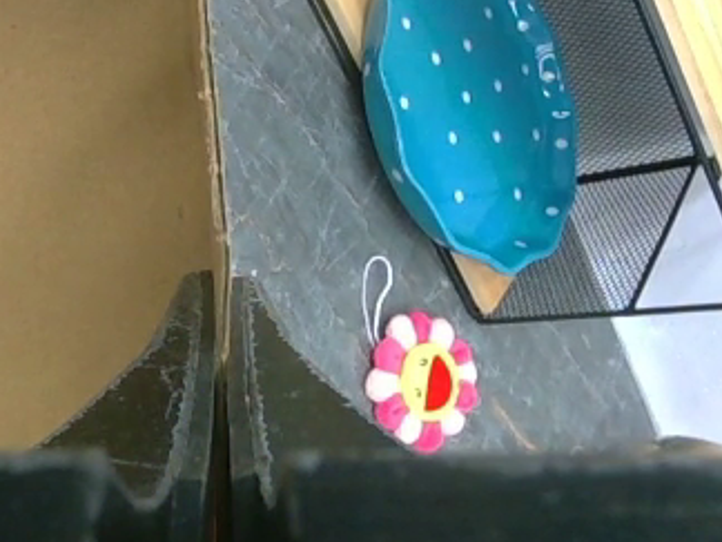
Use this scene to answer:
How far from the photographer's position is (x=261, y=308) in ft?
0.418

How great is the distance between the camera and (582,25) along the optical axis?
566 mm

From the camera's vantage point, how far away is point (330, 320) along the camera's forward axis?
442 mm

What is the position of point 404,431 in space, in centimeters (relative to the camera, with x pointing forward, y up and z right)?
(46.0, -8.0, 2.0)

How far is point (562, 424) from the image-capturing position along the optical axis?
1.991ft

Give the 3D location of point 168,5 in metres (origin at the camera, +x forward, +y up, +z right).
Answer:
(0.165, 0.052, -0.038)

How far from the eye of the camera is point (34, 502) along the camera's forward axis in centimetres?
3.3

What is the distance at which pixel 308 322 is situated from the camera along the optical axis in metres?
0.429

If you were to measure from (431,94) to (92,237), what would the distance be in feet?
1.112

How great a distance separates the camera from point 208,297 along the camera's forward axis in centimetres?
13.1

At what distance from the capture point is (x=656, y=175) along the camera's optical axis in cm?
60.1

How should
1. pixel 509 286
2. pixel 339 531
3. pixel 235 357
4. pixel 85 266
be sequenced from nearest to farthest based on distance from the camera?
pixel 339 531 < pixel 235 357 < pixel 85 266 < pixel 509 286

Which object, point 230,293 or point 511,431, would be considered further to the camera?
point 511,431

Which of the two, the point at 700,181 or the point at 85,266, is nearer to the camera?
the point at 85,266

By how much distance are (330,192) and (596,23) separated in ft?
0.750

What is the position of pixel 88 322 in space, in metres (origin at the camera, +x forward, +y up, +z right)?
(0.173, -0.011, -0.055)

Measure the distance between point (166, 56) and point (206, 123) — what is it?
0.098 feet

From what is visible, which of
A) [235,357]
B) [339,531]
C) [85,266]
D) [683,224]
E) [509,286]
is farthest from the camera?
[683,224]

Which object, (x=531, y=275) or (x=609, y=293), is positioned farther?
(x=609, y=293)

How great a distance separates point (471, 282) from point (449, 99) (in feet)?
0.349

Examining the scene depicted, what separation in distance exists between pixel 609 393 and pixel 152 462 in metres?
0.621

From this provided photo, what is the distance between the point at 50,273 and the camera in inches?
6.92
